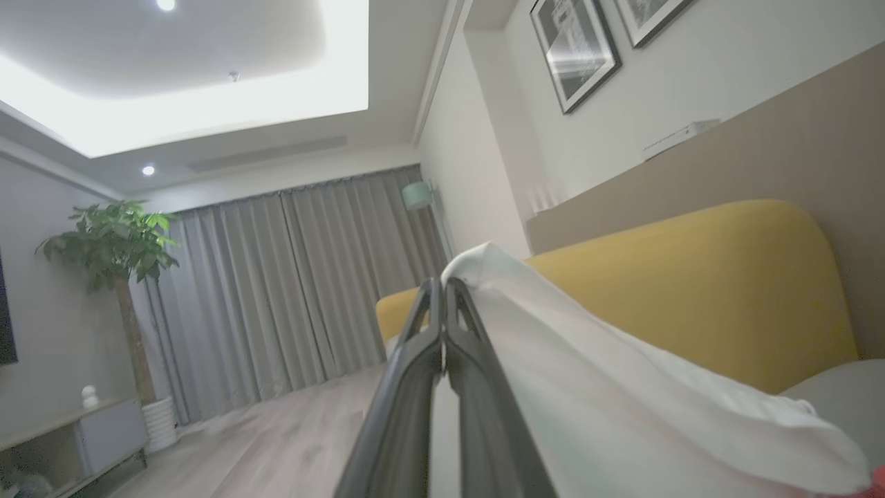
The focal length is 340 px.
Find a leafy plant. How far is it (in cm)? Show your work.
Position in the image: (115, 244)
Endpoints: (103, 208), (114, 282)
Apparent span = √((114 − 103)² + (282 − 208)²) = 75 px
Real span ≈ 56.8 cm
Distance from the camera = focal length × real span ÷ apparent span = 340 × 56.8 ÷ 75 = 257.5 cm
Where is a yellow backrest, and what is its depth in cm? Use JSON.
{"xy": [711, 281], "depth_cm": 67.2}
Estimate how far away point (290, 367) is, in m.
3.384
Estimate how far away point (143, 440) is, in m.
2.115
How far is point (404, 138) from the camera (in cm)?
379.8
